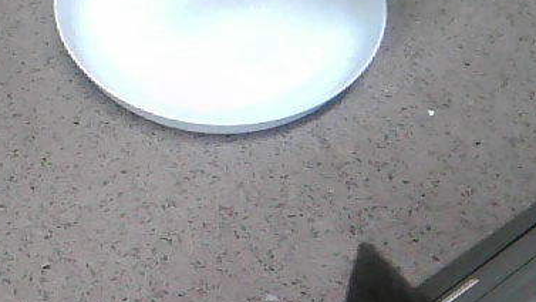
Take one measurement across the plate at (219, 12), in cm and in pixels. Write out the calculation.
Real size: about 18.0 cm
Edges: (56, 12), (386, 12)
Apparent size = 386 - 56 = 330 px
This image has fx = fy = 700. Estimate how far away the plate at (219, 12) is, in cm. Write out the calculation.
Distance = focal length * real size / apparent size = 700 * 18.0 / 330 = 38.2 cm
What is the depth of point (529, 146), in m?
0.353
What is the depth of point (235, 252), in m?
0.320
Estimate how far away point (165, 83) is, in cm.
37.2
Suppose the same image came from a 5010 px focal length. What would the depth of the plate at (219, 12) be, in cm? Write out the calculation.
Distance = focal length * real size / apparent size = 5010 * 18.0 / 330 = 273.3 cm
